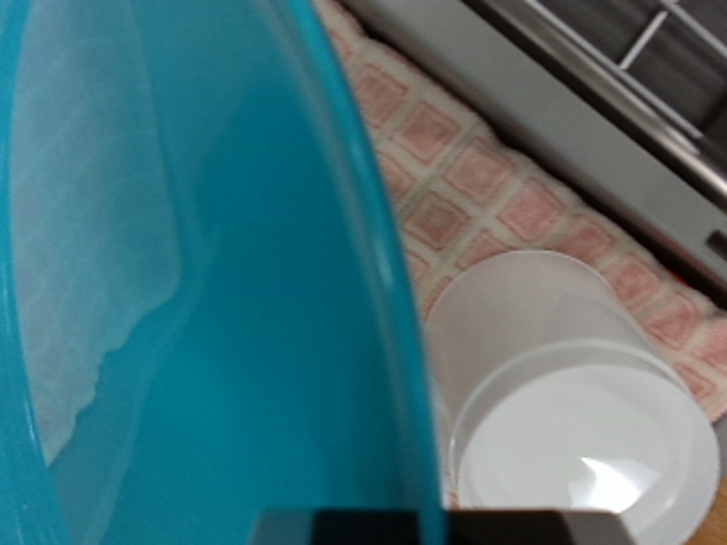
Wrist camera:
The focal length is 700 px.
quick check: the spot at (454, 343) or the spot at (502, 396) closer to cam?
=> spot at (502, 396)
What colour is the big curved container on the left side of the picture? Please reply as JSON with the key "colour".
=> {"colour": "blue"}
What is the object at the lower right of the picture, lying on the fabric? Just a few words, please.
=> A translucent white plastic cup
How far from the white mug at (578, 396) is the spot at (656, 242)? Give it in cm. A rough figure will do. Leave out the unit.
=> 8
Say whether the spot at (686, 58) sits closer to the lens than the white mug at (578, 396) does.
=> No.
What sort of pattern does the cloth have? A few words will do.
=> Pink squares in a pale grid
